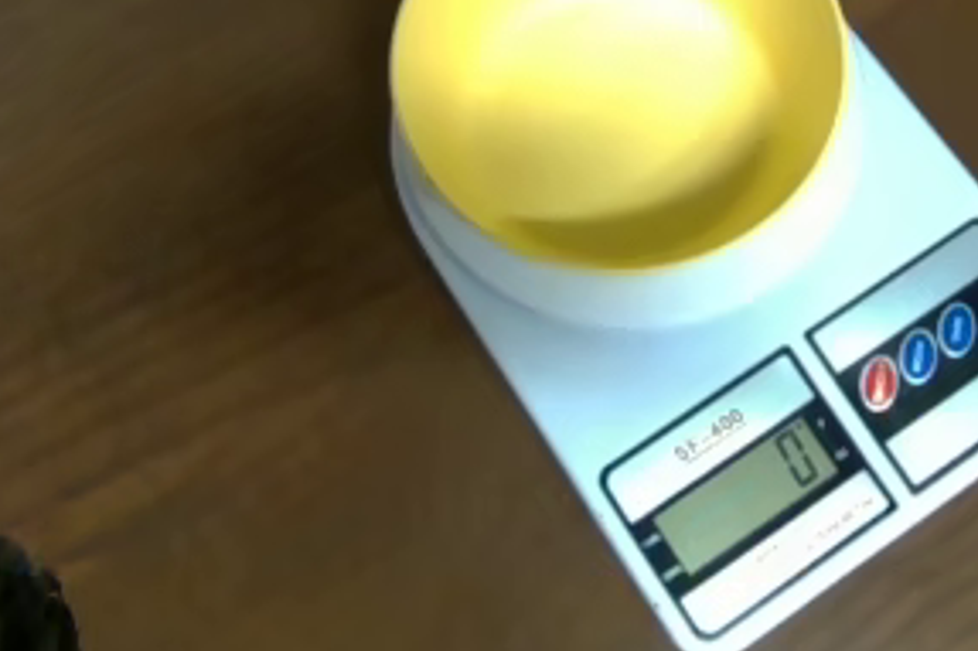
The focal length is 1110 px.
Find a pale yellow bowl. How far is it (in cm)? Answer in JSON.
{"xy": [615, 32], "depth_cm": 33.6}
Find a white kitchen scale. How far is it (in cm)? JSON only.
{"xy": [768, 431], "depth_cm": 32.0}
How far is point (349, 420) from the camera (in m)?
0.343
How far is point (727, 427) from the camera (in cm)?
31.9
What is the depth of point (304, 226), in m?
0.364
